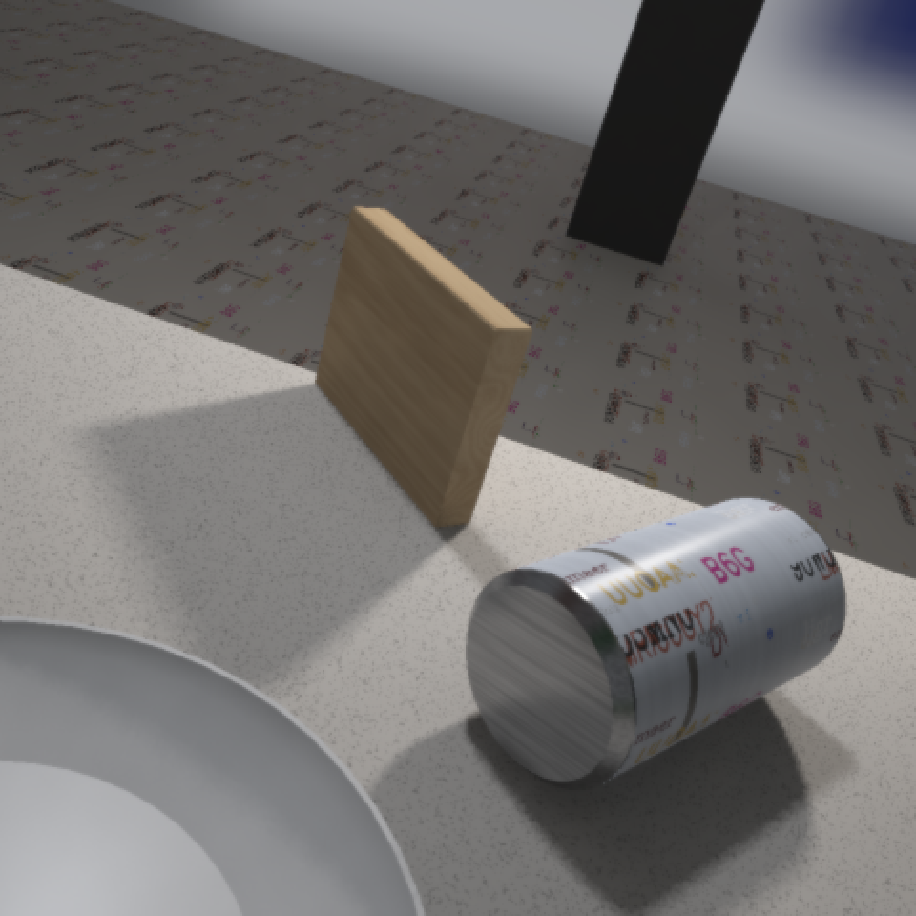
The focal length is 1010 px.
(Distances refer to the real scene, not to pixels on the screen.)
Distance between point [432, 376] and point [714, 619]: 155 millimeters
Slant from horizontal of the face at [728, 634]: 48°
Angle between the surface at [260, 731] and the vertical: 57°
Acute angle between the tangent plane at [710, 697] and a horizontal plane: 78°
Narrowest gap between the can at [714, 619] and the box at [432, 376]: 69 millimeters
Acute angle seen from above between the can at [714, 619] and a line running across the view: 40°
